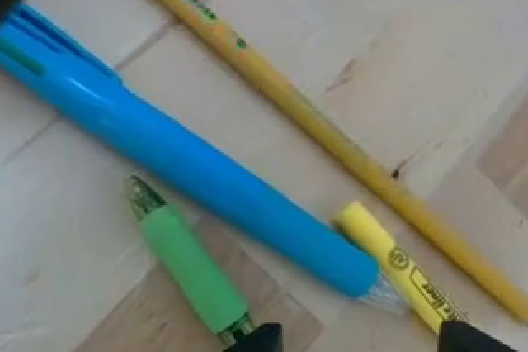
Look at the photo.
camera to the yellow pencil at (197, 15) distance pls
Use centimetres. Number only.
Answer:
14.8
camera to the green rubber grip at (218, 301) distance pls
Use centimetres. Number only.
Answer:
13.6
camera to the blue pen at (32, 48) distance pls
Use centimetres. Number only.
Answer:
12.6
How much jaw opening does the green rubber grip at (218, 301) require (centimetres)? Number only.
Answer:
1.0
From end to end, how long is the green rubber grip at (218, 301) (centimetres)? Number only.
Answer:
3.4
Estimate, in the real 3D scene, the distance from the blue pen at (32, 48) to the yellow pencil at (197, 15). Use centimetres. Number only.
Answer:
4.5
